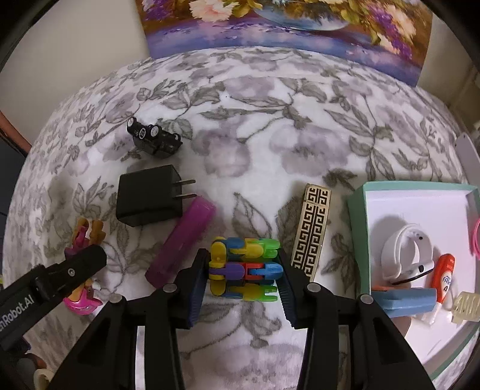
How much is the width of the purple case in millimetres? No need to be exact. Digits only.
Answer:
21
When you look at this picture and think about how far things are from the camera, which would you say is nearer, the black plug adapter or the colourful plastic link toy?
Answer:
colourful plastic link toy
